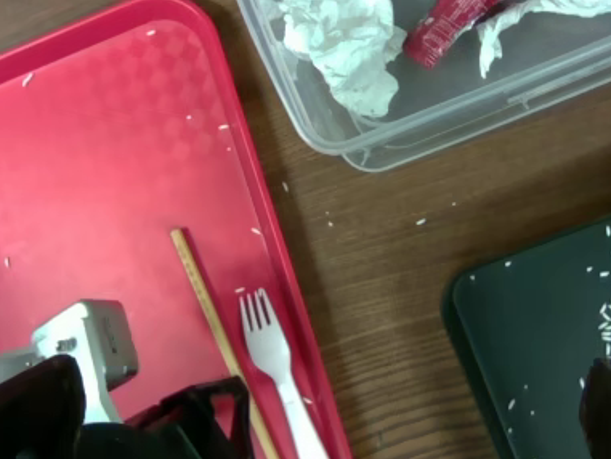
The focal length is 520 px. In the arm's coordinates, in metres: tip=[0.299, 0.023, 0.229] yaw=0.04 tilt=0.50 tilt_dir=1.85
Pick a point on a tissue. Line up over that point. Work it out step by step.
Tissue: pixel (342, 34)
Going straight down, the gripper lands at: (383, 268)
Gap right in the picture: about -0.022 m
Gap up in the picture: about 0.135 m
Picture right, in the arm's axes = (cos(yaw), sin(yaw)) = (cos(0.04), sin(0.04)) = (0.999, 0.040)
Picture up, in the arm's axes = (-sin(yaw), cos(yaw)) = (-0.040, 0.999)
Move = gap right * picture right + gap up * picture up = -0.022 * (0.999, 0.040) + 0.135 * (-0.040, 0.999) = (-0.027, 0.134) m
Target = tip + move = (0.299, 0.023) + (-0.027, 0.134) = (0.272, 0.157) m
Length of the move = sqrt((-0.027)^2 + 0.134^2) = 0.137 m
Lined up to begin with (within 0.02 m)? 0.137 >= 0.02, so no
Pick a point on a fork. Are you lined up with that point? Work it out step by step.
Fork: pixel (263, 331)
Going straight down, the gripper lands at: (383, 268)
Gap right in the picture: about -0.076 m
Gap up in the picture: about -0.041 m
Picture right, in the arm's axes = (cos(yaw), sin(yaw)) = (cos(0.04), sin(0.04)) = (0.999, 0.040)
Picture up, in the arm's axes = (-sin(yaw), cos(yaw)) = (-0.040, 0.999)
Move = gap right * picture right + gap up * picture up = -0.076 * (0.999, 0.040) + (-0.041) * (-0.040, 0.999) = (-0.074, -0.044) m
Target = tip + move = (0.299, 0.023) + (-0.074, -0.044) = (0.225, -0.021) m
Length of the move = sqrt((-0.074)^2 + (-0.044)^2) = 0.086 m
Lined up (within 0.02 m)? 0.086 >= 0.02, so no
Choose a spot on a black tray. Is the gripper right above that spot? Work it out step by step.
Black tray: pixel (523, 320)
Going straight down, the gripper lands at: (383, 268)
Gap right in the picture: about 0.084 m
Gap up in the picture: about -0.029 m
Picture right, in the arm's axes = (cos(yaw), sin(yaw)) = (cos(0.04), sin(0.04)) = (0.999, 0.040)
Picture up, in the arm's axes = (-sin(yaw), cos(yaw)) = (-0.040, 0.999)
Move = gap right * picture right + gap up * picture up = 0.084 * (0.999, 0.040) + (-0.029) * (-0.040, 0.999) = (0.085, -0.026) m
Target = tip + move = (0.299, 0.023) + (0.085, -0.026) = (0.384, -0.003) m
Length of the move = sqrt(0.085^2 + (-0.026)^2) = 0.089 m
Lined up (within 0.02 m)? 0.089 >= 0.02, so no
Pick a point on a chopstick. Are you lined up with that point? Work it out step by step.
Chopstick: pixel (178, 235)
Going straight down, the gripper lands at: (383, 268)
Gap right in the picture: about -0.136 m
Gap up in the picture: about 0.019 m
Picture right, in the arm's axes = (cos(yaw), sin(yaw)) = (cos(0.04), sin(0.04)) = (0.999, 0.040)
Picture up, in the arm's axes = (-sin(yaw), cos(yaw)) = (-0.040, 0.999)
Move = gap right * picture right + gap up * picture up = -0.136 * (0.999, 0.040) + 0.019 * (-0.040, 0.999) = (-0.137, 0.014) m
Target = tip + move = (0.299, 0.023) + (-0.137, 0.014) = (0.162, 0.037) m
Length of the move = sqrt((-0.137)^2 + 0.014^2) = 0.138 m
Lined up (within 0.02 m)? 0.138 >= 0.02, so no
